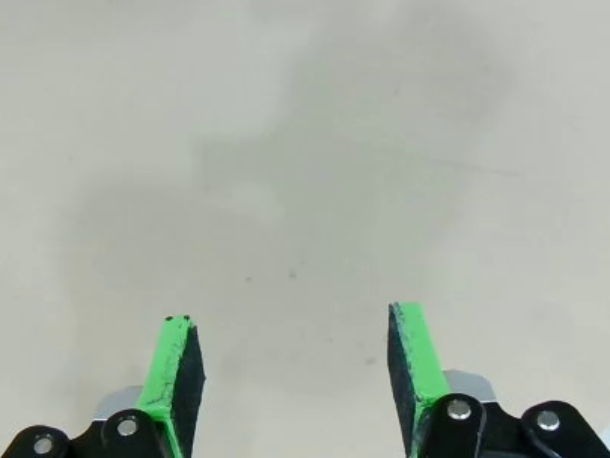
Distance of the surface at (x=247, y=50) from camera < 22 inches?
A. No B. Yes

B

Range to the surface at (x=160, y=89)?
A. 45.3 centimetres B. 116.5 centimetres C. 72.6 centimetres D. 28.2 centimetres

D

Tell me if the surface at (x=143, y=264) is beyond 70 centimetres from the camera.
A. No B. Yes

A

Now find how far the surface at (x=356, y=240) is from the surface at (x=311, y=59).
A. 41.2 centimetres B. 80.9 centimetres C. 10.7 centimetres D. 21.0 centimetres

C

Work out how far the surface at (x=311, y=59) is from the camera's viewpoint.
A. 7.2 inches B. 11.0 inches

B

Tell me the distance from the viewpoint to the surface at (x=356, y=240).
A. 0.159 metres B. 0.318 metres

B

